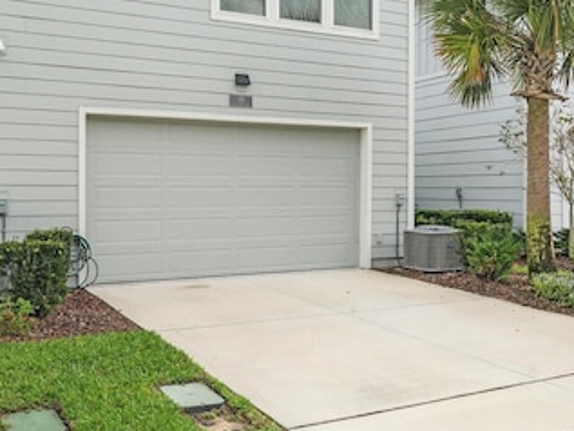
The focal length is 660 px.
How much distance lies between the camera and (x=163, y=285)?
8211 millimetres

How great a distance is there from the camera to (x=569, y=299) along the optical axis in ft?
24.2

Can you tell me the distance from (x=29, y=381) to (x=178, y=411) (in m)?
1.14

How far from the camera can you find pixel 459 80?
28.7 feet

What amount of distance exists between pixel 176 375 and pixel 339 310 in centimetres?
268

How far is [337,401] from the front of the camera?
4379mm

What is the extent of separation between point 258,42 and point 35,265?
437 cm

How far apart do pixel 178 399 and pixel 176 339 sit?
1504 millimetres

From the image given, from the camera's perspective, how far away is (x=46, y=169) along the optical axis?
7.56 meters

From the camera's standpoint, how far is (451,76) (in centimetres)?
1238

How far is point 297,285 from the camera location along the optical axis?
27.7 ft

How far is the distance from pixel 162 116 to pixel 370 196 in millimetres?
3306

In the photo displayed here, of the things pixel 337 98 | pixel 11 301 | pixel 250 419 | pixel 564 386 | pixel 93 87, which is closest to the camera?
pixel 250 419

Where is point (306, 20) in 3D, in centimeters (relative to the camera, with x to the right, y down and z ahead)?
(27, -271, 914)

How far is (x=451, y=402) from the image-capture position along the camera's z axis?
4411 mm

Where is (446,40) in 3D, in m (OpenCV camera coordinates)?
(2.02, -2.23, 8.49)

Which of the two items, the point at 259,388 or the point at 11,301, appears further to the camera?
the point at 11,301

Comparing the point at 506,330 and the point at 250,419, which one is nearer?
the point at 250,419

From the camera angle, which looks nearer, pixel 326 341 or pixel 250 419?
pixel 250 419

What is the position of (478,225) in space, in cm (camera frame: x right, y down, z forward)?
(264, 13, 934)

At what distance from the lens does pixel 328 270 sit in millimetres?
9623

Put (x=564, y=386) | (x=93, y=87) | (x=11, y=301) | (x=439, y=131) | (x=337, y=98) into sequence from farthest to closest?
(x=439, y=131) > (x=337, y=98) > (x=93, y=87) > (x=11, y=301) > (x=564, y=386)

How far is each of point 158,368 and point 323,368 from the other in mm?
1228
